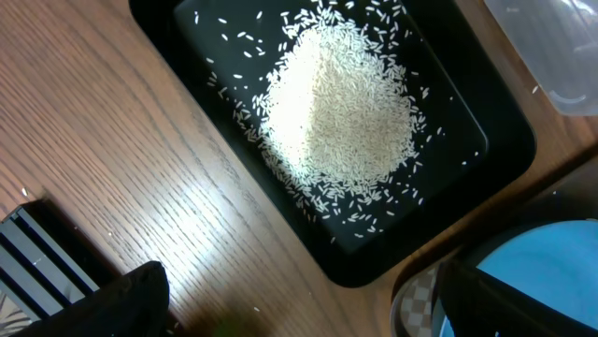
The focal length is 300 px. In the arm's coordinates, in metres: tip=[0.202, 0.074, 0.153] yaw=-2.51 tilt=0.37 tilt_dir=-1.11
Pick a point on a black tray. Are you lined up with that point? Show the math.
Black tray: pixel (484, 139)
Spot straight below the gripper: (286, 192)
Error right in the picture ~ 0.169 m
Error up in the picture ~ 0.047 m
Picture right, in the arm's axes = (cos(yaw), sin(yaw)) = (cos(-2.51), sin(-2.51)) = (-0.807, -0.590)
Picture up, in the arm's axes = (-sin(yaw), cos(yaw)) = (0.590, -0.807)
Move = error right * picture right + error up * picture up = 0.169 * (-0.807, -0.590) + 0.047 * (0.590, -0.807) = (-0.109, -0.138) m
Goal = tip + move = (0.202, 0.074) + (-0.109, -0.138) = (0.093, -0.064) m
Length of the move = sqrt((-0.109)**2 + (-0.138)**2) = 0.176 m
Lined up (within 0.02 m)? 0.176 >= 0.02, so no
